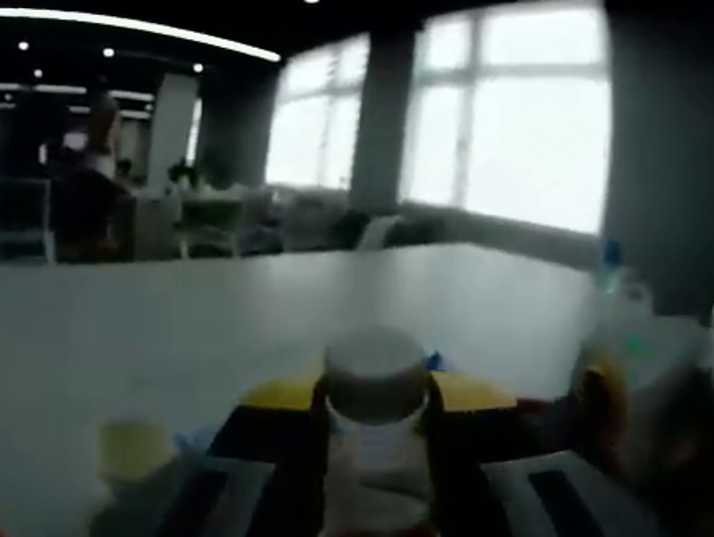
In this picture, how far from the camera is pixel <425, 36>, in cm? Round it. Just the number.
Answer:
264
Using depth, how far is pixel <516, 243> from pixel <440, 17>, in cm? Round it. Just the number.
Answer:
211
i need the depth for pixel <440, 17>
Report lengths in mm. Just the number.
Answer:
2461
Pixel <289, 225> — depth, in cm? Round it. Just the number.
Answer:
262
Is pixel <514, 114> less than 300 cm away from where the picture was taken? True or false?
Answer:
True.
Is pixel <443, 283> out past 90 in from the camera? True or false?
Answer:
False.
